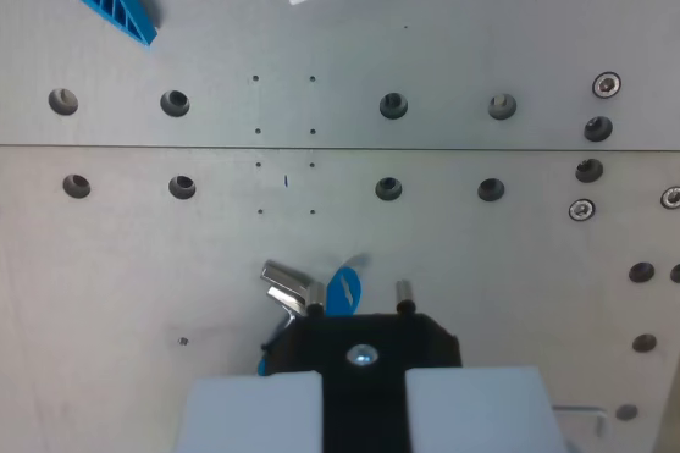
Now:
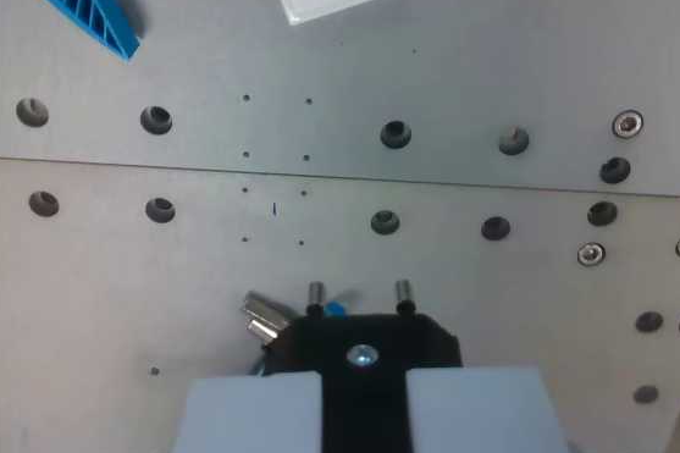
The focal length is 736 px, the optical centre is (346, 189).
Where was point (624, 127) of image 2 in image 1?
[603, 88]
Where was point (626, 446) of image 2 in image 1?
[629, 396]
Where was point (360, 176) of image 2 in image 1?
[363, 146]
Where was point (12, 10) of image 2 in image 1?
[42, 8]
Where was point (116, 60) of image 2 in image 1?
[137, 47]
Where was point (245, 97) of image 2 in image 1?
[255, 77]
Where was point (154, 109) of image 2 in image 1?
[172, 93]
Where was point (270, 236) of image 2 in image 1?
[283, 207]
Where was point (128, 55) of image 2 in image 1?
[148, 42]
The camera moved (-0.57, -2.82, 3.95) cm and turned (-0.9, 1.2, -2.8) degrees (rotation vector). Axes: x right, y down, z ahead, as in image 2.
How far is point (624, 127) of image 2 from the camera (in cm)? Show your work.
Match in image 1: (603, 88)
Lens distortion: small
Corrected for the turn = (603, 88) rotated by (0.9, -1.2, 2.8) degrees = (591, 89)
Shift in y = 89 - 127 = -38 px
Pixels from centre = 89 - 189 = -100 px
Depth = (focal length * move down - pixels from centre * move ahead) / shift = (736 * (-2.82) - (-100) * 3.95) / (-38) = (-2075.52 - (-395)) / (-38) = -1680.52 / (-38) = 44.2 cm
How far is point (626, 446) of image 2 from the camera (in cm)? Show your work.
Match in image 1: (629, 396)
Lens distortion: small
Corrected for the turn = (629, 396) rotated by (0.9, -1.2, 2.8) degrees = (600, 395)
Shift in y = 395 - 446 = -51 px
Pixels from centre = 395 - 189 = 206 px
Depth = (focal length * move down - pixels from centre * move ahead) / shift = (736 * (-2.82) - 206 * 3.95) / (-51) = (-2075.52 - 813.7) / (-51) = -2889.22 / (-51) = 56.7 cm
